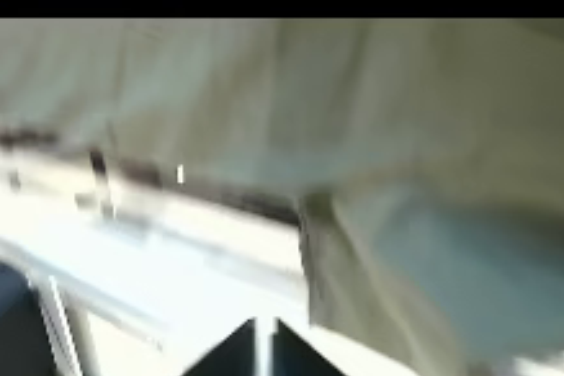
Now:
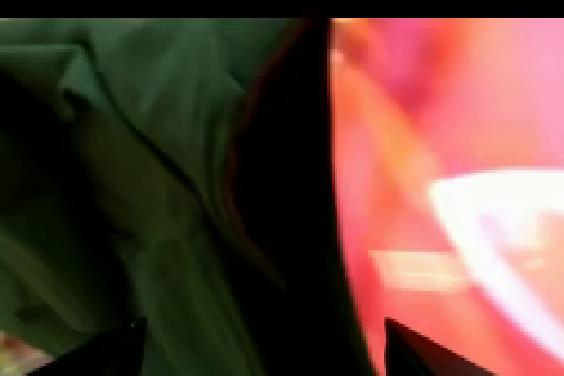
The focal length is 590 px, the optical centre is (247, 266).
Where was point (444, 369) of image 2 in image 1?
on the gripper
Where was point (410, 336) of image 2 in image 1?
on the gripper
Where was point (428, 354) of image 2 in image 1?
on the gripper
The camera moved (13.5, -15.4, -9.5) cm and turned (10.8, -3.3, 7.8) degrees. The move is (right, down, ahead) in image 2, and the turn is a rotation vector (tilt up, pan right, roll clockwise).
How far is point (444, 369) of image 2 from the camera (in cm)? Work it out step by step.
Same point in image 1: it moves with the camera, so can't triangulate
Estimated depth ~ 13.1 cm
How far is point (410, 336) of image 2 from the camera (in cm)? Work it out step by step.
Same point in image 1: it moves with the camera, so can't triangulate
Estimated depth ~ 15.2 cm
